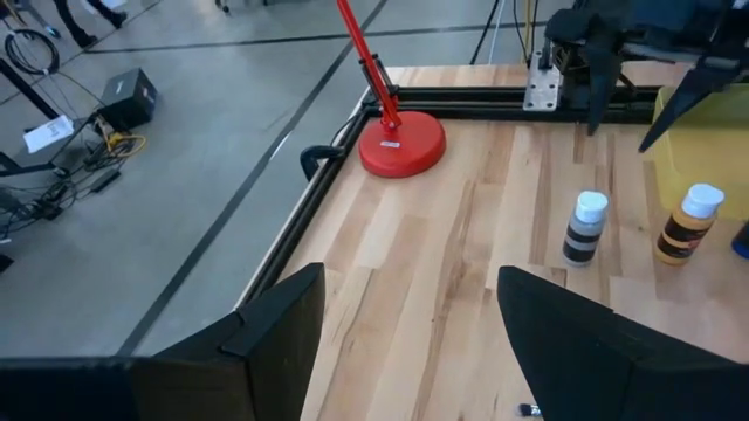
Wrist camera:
To centre the bottle at <691, 221> by extending the frame, which side should I extend, right or left?
Right.
To keep clear of the bottle at <691, 221>, which way should the gripper head, right or left, from the camera's view?
Left.
